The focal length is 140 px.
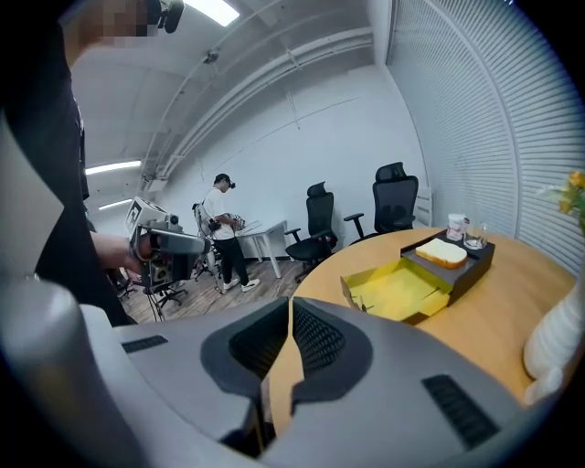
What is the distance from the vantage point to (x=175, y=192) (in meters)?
3.44

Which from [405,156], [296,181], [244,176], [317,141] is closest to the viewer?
[405,156]

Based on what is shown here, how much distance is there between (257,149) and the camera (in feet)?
6.74

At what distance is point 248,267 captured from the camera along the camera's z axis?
261.9cm

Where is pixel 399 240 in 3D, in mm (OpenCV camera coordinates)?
(508, 43, 570)

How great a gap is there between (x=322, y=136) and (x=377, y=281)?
6.302 feet

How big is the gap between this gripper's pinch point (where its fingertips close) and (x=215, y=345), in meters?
0.07

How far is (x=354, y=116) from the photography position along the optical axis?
137.5 cm

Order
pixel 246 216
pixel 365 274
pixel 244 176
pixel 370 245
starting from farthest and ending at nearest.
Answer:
1. pixel 246 216
2. pixel 244 176
3. pixel 370 245
4. pixel 365 274

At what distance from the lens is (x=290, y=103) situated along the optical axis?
1.62m

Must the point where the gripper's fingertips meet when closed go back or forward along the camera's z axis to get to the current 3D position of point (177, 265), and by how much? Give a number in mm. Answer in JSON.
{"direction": "forward", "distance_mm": 107}

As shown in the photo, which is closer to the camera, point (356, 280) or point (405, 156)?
point (356, 280)

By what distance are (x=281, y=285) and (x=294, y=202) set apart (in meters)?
1.23

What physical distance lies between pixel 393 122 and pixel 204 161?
11.658 feet

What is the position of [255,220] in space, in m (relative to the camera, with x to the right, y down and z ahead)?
(-0.718, -0.209, 2.504)

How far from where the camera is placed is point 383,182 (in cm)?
124.7

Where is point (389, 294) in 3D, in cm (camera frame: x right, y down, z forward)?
(26.0, 17.1, 31.3)

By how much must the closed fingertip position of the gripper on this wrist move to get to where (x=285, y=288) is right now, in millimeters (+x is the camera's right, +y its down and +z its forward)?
(-102, 669, 1584)

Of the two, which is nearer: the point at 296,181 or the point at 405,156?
the point at 405,156

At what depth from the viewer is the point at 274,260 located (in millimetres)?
1907

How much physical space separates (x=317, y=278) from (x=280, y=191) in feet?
6.08

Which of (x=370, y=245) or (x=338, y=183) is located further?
(x=338, y=183)

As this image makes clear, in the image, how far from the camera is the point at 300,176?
1939 mm

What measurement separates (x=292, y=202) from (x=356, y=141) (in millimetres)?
1231

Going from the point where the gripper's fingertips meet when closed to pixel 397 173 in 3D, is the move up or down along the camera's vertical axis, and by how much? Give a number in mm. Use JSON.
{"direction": "up", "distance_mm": 618}

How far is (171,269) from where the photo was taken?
21.0 cm

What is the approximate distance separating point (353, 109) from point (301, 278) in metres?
2.35
